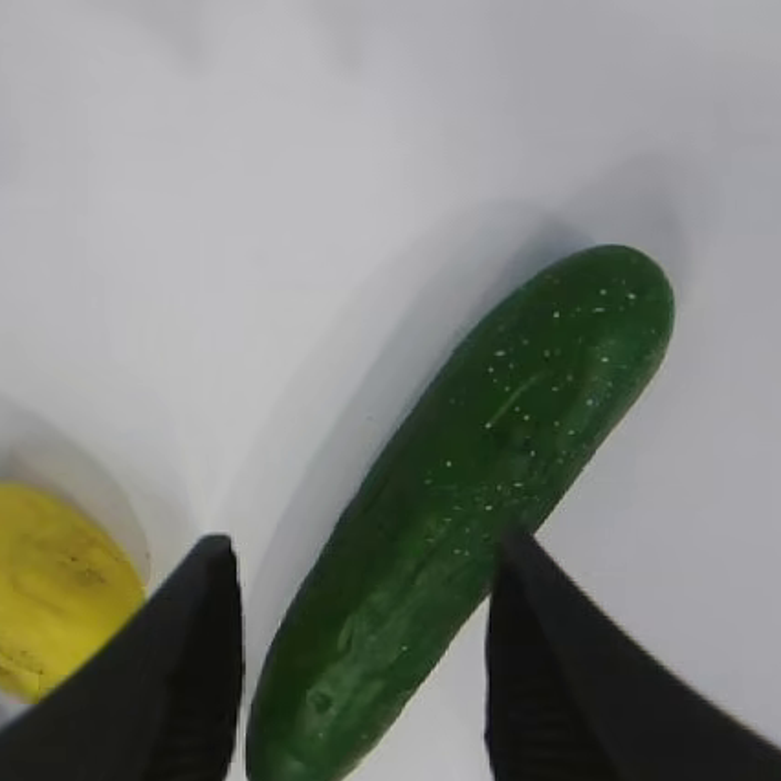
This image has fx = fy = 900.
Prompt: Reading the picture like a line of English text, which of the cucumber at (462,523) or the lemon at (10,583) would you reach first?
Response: the lemon

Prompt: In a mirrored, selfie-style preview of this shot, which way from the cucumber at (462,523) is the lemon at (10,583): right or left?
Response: right

